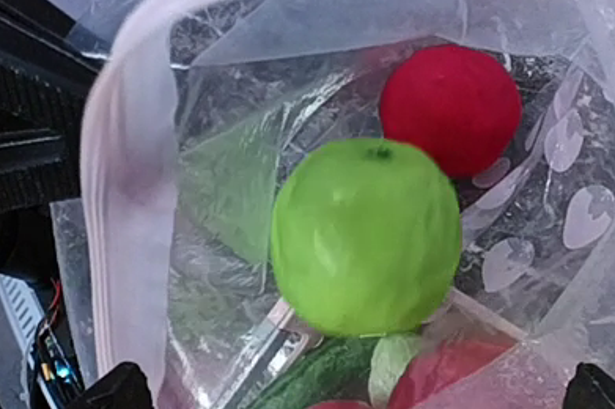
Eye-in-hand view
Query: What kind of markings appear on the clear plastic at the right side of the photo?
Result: Pale, rounded, petal-like shapes
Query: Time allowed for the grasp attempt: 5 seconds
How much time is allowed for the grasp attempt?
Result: The time allowed for the grasp attempt is 5 seconds.
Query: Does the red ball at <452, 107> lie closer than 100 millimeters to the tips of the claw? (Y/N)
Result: N
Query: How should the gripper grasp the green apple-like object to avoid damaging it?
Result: Gently, around its sides
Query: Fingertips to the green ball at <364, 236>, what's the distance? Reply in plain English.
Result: That's about 110 millimeters.
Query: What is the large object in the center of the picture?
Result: It is a green apple or an imitation of one.
